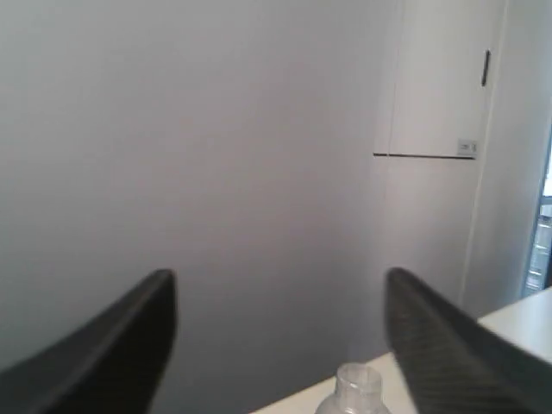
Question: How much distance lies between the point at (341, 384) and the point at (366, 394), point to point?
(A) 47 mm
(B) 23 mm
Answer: (B)

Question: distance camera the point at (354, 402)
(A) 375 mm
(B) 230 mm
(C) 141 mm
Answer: (A)

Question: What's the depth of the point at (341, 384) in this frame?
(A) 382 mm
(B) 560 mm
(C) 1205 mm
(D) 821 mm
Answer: (A)

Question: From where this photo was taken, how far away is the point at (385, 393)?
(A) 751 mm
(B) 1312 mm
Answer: (A)

